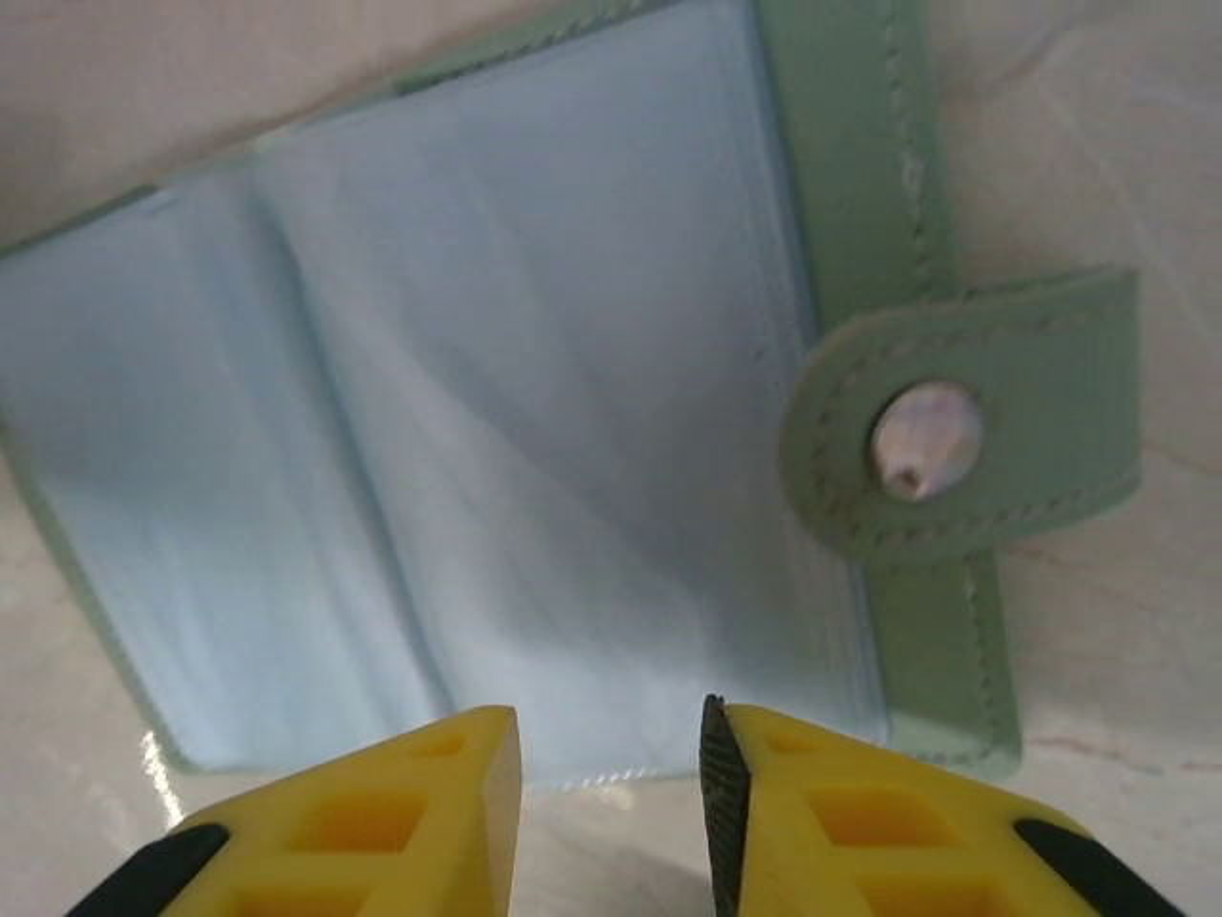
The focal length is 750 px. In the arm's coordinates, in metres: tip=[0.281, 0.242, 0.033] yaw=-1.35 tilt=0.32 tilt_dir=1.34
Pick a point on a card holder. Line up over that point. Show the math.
Card holder: at (478, 421)
Spot straight below the gripper: (642, 679)
Offset right in the image ≈ -0.022 m
Offset up in the image ≈ 0.037 m
Image right, in the arm's axes = (cos(yaw), sin(yaw)) = (cos(-1.35), sin(-1.35)) = (0.219, -0.976)
Image up, in the arm's axes = (-sin(yaw), cos(yaw)) = (0.976, 0.219)
Move = offset right · image right + offset up · image up = -0.022 · (0.219, -0.976) + 0.037 · (0.976, 0.219) = (0.031, 0.030) m
New position = tip + move = (0.281, 0.242) + (0.031, 0.030) = (0.312, 0.272) m
Distance to move = √(0.031² + 0.030²) = 0.043 m
Already lined up (within 0.02 m)? 0.043 ≥ 0.02, so no
